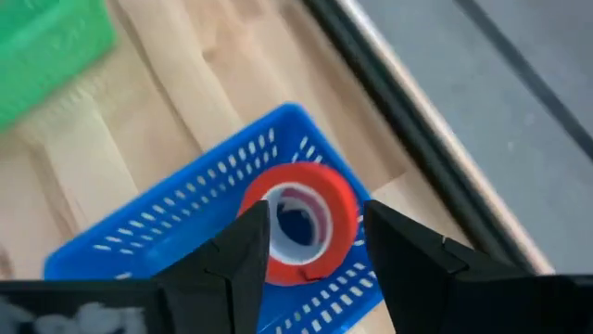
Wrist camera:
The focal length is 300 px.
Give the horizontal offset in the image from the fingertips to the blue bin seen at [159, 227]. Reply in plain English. The side-to-side move that centers the gripper on the blue bin seen at [159, 227] is 9.5 centimeters left.
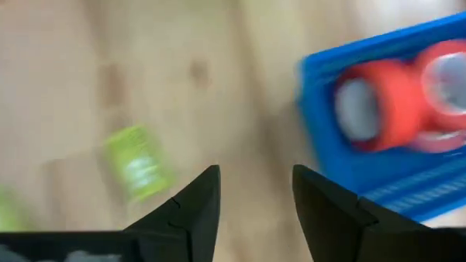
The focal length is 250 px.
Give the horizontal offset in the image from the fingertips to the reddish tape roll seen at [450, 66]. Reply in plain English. The side-to-side move that centers the gripper on the reddish tape roll seen at [450, 66] is 12.9 centimeters right.
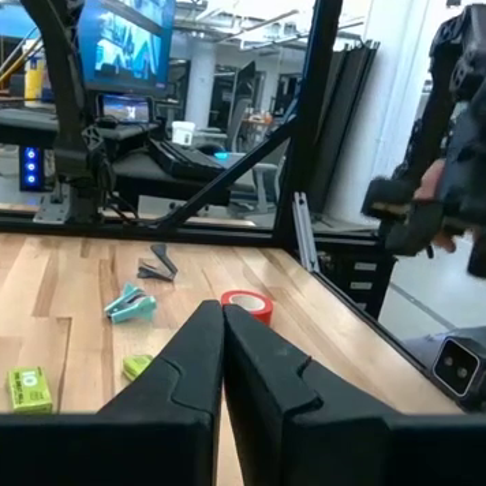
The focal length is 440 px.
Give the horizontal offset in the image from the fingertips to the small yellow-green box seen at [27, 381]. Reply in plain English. The side-to-side move that centers the gripper on the small yellow-green box seen at [27, 381] is 13.7 centimeters left.
